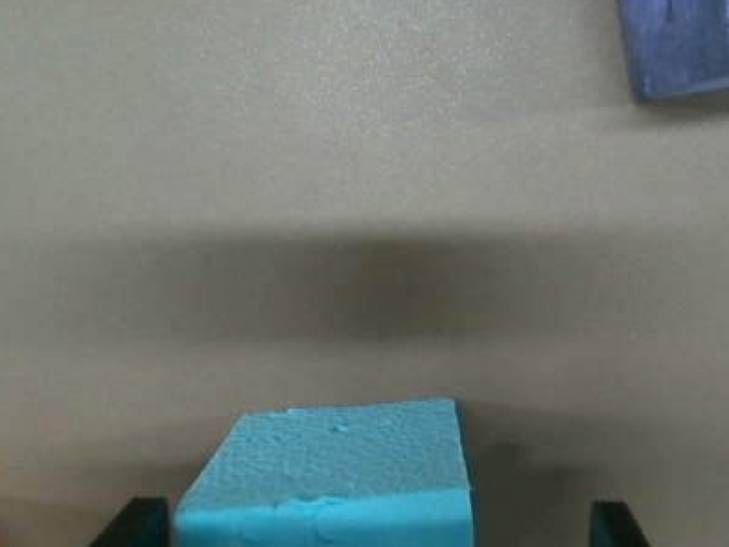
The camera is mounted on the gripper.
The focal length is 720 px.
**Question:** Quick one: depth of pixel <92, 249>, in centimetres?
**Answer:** 19.9 centimetres, roughly.

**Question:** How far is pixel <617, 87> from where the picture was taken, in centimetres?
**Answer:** The camera is 18.4 centimetres from pixel <617, 87>.

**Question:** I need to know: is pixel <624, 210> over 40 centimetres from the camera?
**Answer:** no

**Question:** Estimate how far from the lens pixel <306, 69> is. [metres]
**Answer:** Looks like 0.188 metres.

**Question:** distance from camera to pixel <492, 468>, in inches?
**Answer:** That's 7.9 inches.

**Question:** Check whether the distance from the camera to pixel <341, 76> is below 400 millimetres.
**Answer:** yes

